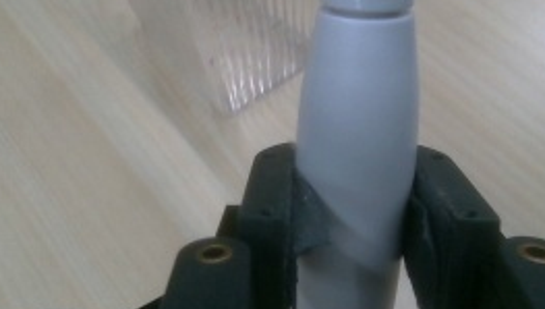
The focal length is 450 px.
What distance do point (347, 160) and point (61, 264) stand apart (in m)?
0.199

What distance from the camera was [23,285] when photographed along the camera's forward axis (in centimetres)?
22.9

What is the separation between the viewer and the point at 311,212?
0.291 ft

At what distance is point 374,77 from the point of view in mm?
77

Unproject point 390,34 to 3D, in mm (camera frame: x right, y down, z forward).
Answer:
(20, -20, 75)

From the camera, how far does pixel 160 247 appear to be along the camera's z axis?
0.233 metres

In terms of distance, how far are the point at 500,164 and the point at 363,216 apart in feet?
0.623

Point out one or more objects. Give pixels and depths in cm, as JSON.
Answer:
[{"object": "container", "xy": [210, 3], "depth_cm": 18.8}, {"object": "utensil", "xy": [355, 108], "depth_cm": 7.9}]

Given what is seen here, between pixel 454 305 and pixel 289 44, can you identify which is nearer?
pixel 454 305

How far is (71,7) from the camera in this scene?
0.315 m

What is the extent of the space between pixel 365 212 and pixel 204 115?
19.4cm

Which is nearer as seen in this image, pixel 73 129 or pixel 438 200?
pixel 438 200

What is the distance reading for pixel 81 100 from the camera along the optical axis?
27.8 cm

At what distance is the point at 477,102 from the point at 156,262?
20.1cm

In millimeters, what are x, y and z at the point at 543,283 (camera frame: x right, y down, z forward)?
(38, 18, 60)

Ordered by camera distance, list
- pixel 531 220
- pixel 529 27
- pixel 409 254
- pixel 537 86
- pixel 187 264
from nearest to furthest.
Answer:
pixel 187 264 → pixel 409 254 → pixel 531 220 → pixel 537 86 → pixel 529 27

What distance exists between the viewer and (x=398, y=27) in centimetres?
7.5

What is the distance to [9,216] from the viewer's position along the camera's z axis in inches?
9.69
